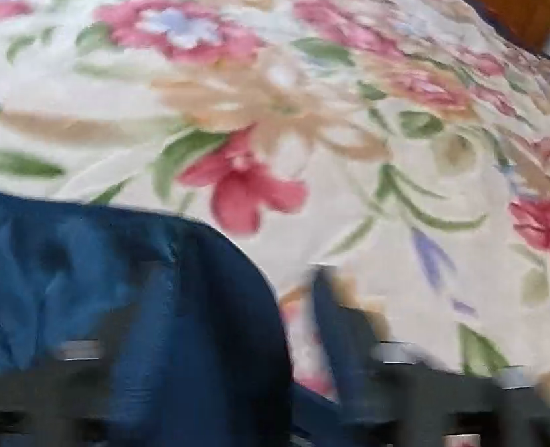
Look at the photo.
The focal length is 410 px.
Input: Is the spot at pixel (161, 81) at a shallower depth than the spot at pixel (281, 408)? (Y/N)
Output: N
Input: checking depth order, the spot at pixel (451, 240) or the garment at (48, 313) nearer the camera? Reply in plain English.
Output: The spot at pixel (451, 240) and the garment at (48, 313) differ in depth, and the closer of them is the garment at (48, 313).
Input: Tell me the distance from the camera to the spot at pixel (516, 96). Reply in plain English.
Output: The camera sees the spot at pixel (516, 96) at a depth of 74.4 centimetres.
